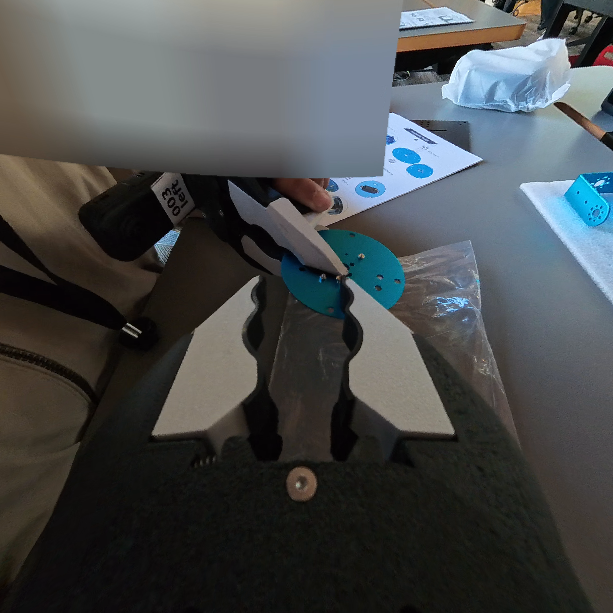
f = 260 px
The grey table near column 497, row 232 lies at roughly 28.3 cm from the camera.
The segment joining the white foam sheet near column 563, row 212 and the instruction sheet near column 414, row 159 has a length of 19.4 cm.
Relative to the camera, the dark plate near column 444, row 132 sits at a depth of 41.8 cm.
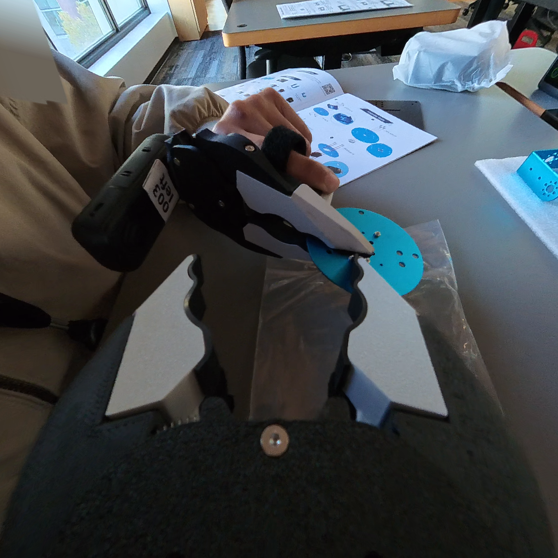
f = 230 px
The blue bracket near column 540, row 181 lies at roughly 26.3 cm from the camera.
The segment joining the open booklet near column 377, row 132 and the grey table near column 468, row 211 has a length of 19.2 cm.
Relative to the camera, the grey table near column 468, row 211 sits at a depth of 26.7 cm.
